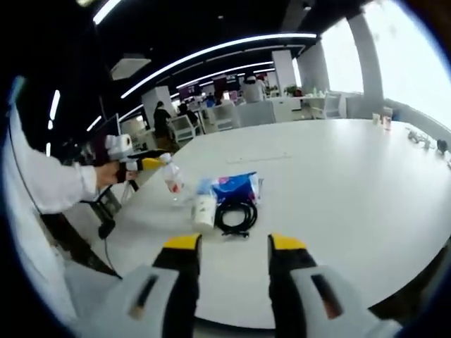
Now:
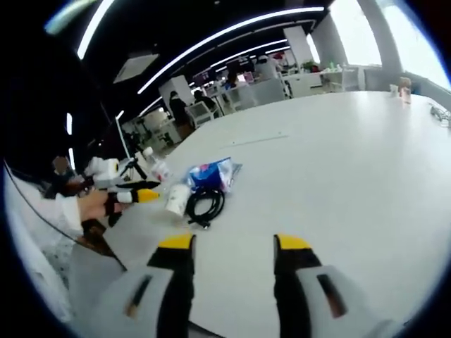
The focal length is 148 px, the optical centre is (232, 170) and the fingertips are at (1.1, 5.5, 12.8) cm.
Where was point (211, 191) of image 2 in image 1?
[239, 204]
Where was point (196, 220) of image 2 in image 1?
[231, 231]
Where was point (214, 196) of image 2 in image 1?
[244, 208]
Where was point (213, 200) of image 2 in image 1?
[246, 212]
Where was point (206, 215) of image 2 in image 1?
[242, 226]
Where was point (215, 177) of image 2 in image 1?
[244, 189]
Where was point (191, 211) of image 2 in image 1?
[220, 223]
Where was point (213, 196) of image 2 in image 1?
[244, 208]
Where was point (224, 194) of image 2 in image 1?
[255, 206]
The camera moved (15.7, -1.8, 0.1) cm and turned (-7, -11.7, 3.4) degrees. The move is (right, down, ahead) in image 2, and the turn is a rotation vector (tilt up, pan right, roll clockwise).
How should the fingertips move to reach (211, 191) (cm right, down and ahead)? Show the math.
In image 1: (239, 204)
Lens distortion: small
With the camera's turn undone = (239, 204) rotated by (7, 11.7, -3.4) degrees = (271, 185)
Disparity in x = 271 - 211 = 60 px
Pixels from centre = 271 - 232 = 39 px
Depth = (focal length * move right - pixels from centre * move ahead) / disparity = (148 * 15.7 - 39 * 0.1) / 60 = (2323.6 - 3.9) / 60 = 2319.7 / 60 = 38.7 cm
Right of the camera = (x - centre x) * depth / focal length = (211 - 232) * 38.7 / 148 = -5.5 cm
Down from the camera = (y - centre y) * depth / focal length = (191 - 170) * 38.7 / 148 = 5.5 cm
Offset = (right, down, depth) - fingertips = (-5.5, 5.5, 38.7) - (1.1, 5.5, 12.8) = (-6.6, 0.0, 25.9) cm
Between the fingers? no
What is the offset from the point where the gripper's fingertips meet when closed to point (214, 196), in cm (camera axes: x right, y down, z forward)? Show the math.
In image 1: (244, 208)
Lens distortion: small
With the camera's turn undone = (244, 208) rotated by (7, 11.7, -3.4) degrees = (277, 189)
Disparity in x = 277 - 214 = 63 px
Pixels from centre = 277 - 232 = 45 px
Depth = (focal length * move right - pixels from centre * move ahead) / disparity = (148 * 15.7 - 45 * 0.1) / 63 = (2323.6 - 4.5) / 63 = 2319.1 / 63 = 36.8 cm
Right of the camera = (x - centre x) * depth / focal length = (214 - 232) * 36.8 / 148 = -4.5 cm
Down from the camera = (y - centre y) * depth / focal length = (196 - 170) * 36.8 / 148 = 6.5 cm
Offset = (right, down, depth) - fingertips = (-4.5, 6.5, 36.8) - (1.1, 5.5, 12.8) = (-5.6, 1.0, 24.0) cm
Between the fingers? no
